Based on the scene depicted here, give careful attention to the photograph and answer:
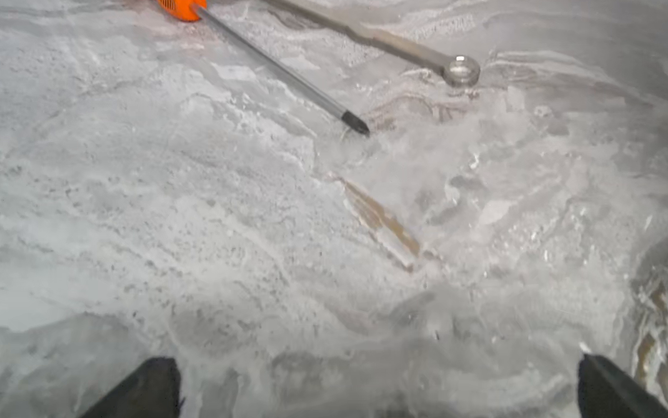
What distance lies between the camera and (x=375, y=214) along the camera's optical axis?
18.0 centimetres

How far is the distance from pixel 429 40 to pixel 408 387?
178 millimetres

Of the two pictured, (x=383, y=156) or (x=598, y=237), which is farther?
(x=383, y=156)

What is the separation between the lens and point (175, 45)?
26.1cm

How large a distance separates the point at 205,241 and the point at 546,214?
0.470 ft

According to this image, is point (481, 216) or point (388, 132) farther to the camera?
point (388, 132)

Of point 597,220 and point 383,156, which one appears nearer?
point 597,220

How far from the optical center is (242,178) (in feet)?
0.654

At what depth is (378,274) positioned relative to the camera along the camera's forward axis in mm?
167

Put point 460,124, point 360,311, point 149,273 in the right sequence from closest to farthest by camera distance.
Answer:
point 360,311
point 149,273
point 460,124

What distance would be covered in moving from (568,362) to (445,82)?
0.449 ft

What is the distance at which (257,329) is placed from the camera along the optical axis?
0.534 ft

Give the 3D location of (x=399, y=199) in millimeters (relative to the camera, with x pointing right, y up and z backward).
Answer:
(29, 5, -183)

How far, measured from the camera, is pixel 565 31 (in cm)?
22.8

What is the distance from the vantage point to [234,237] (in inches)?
7.24

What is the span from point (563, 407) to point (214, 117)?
0.630 feet

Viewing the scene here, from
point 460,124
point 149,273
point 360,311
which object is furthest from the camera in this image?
point 460,124

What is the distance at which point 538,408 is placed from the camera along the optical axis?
0.136 m

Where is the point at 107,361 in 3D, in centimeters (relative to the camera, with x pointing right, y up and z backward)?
(-7.8, -4.8, -16.5)

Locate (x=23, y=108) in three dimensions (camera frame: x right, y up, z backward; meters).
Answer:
(-0.169, 0.053, -0.245)

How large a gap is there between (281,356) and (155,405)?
0.058 m

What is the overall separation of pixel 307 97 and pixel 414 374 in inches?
5.46

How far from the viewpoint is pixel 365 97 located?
0.218 m
